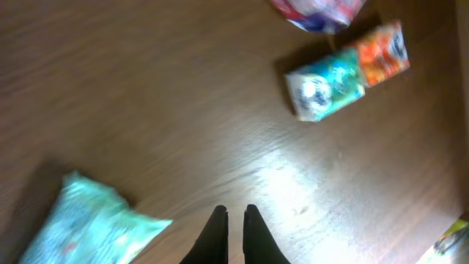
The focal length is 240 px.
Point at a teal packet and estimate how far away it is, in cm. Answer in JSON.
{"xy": [326, 86], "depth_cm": 24.5}
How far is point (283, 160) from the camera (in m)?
0.276
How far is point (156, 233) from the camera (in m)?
0.219
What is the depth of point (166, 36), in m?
0.201
